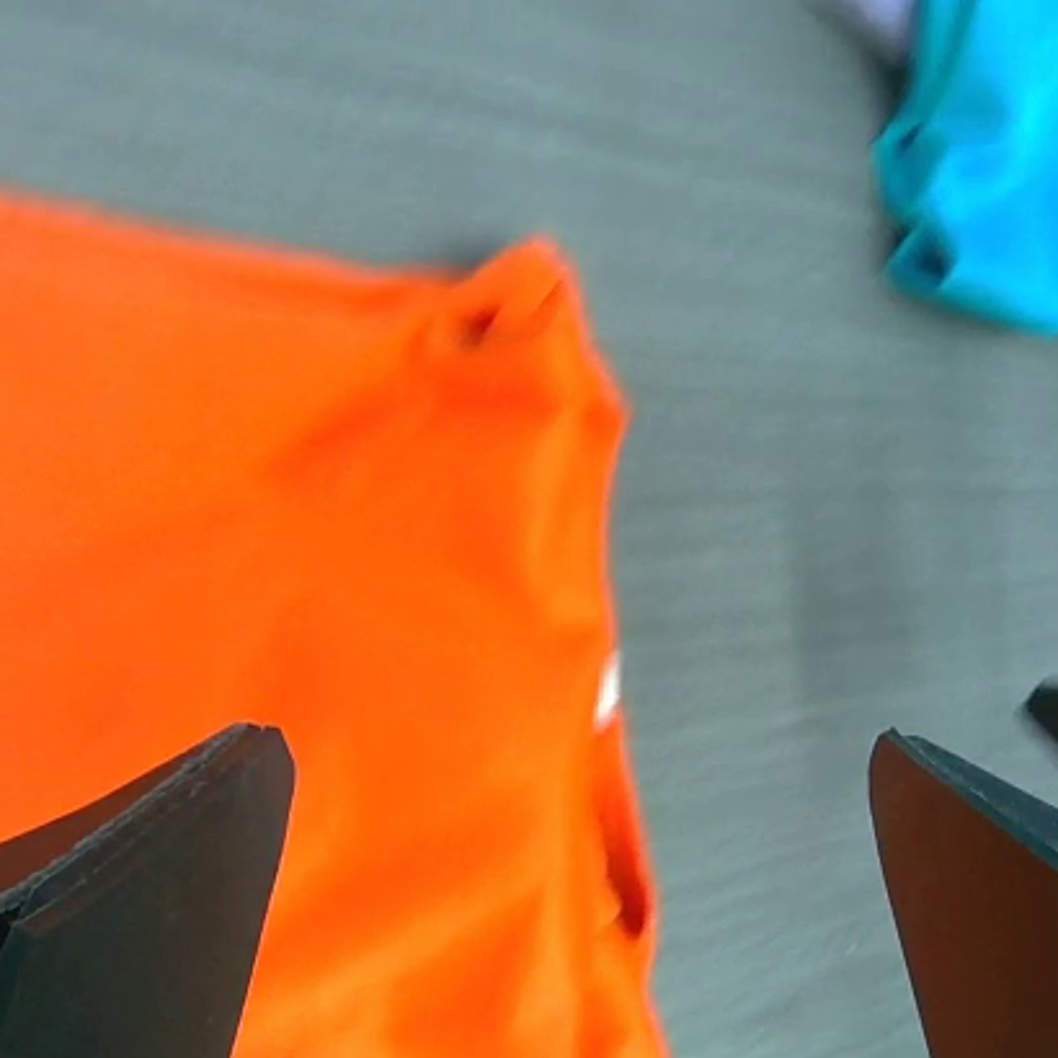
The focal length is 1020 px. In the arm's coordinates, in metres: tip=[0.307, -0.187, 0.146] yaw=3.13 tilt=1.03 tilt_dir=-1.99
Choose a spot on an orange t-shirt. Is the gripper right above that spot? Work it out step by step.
Orange t-shirt: at (130, 489)
Spot straight below the gripper: (338, 715)
Gap right in the picture: about -0.043 m
Gap up in the picture: about 0.052 m
Picture right, in the arm's axes = (cos(yaw), sin(yaw)) = (cos(3.13), sin(3.13)) = (-1.000, 0.012)
Picture up, in the arm's axes = (-sin(yaw), cos(yaw)) = (-0.012, -1.000)
Move = gap right * picture right + gap up * picture up = -0.043 * (-1.000, 0.012) + 0.052 * (-0.012, -1.000) = (0.042, -0.053) m
Goal = tip + move = (0.307, -0.187) + (0.042, -0.053) = (0.349, -0.240) m
Length of the move = sqrt(0.042^2 + (-0.053)^2) = 0.068 m
Lined up (within 0.02 m)? 0.068 >= 0.02, so no
